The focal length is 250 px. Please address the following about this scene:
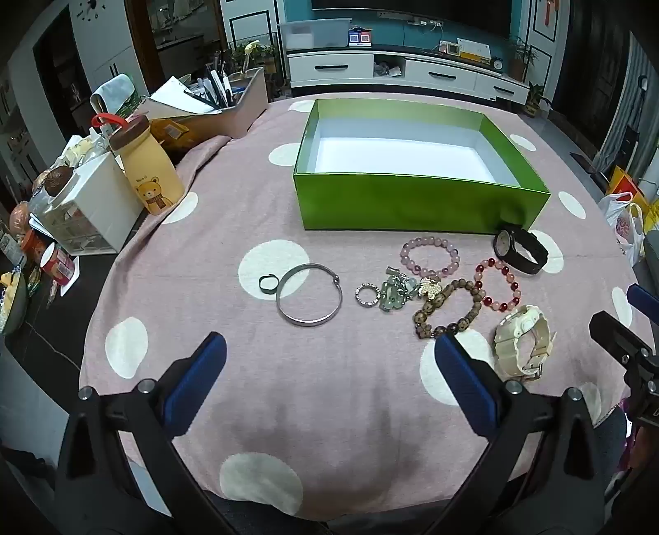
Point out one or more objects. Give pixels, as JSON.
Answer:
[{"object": "sparkly ring", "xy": [368, 294]}, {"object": "black watch", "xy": [521, 250]}, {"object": "lilac bead bracelet", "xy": [430, 257]}, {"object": "brown bead bracelet", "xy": [446, 308]}, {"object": "silver bangle", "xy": [308, 300]}, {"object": "red bead bracelet", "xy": [498, 286]}]

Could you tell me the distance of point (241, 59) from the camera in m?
1.337

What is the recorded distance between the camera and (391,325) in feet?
0.672

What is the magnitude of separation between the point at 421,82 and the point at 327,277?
1.950 meters

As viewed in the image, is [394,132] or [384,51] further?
[384,51]

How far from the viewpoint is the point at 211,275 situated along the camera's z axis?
24.3cm

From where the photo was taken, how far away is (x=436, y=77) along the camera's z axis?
4.599ft

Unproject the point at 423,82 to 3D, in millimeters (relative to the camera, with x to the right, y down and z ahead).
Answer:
(706, -1342, 1454)

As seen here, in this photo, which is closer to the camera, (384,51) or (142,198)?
(142,198)

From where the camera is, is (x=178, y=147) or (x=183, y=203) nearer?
(x=183, y=203)

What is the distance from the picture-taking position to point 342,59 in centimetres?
134.5

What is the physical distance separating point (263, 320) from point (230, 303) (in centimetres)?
3.9

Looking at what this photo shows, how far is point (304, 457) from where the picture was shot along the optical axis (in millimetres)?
146

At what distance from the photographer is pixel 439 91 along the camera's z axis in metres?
1.527

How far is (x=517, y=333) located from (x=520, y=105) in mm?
2570

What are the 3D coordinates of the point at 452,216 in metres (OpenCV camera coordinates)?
(0.126, -0.045, 0.235)

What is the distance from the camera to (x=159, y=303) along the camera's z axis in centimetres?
22.5

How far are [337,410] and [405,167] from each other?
12.04 inches
